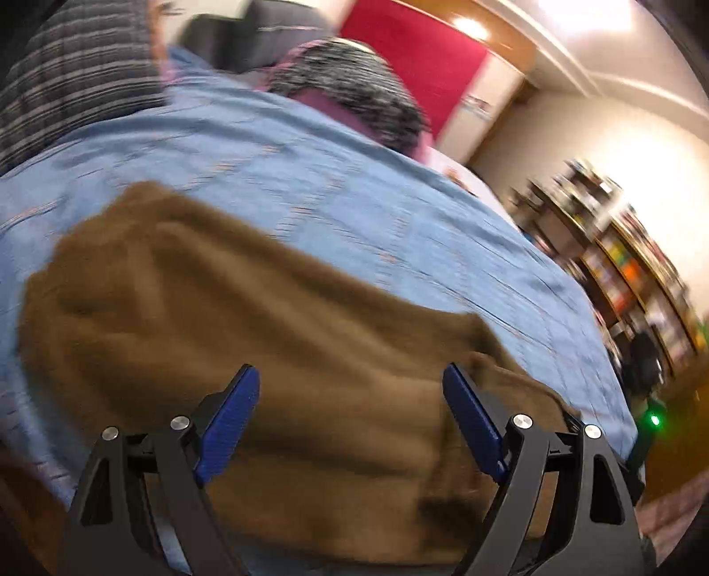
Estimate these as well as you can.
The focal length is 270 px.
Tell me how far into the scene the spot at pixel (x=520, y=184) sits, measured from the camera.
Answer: approx. 345.1 cm
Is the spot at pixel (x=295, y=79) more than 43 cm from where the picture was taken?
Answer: yes
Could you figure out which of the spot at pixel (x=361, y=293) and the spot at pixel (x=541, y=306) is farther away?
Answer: the spot at pixel (x=541, y=306)
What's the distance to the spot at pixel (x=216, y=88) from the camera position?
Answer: approx. 49.1 cm
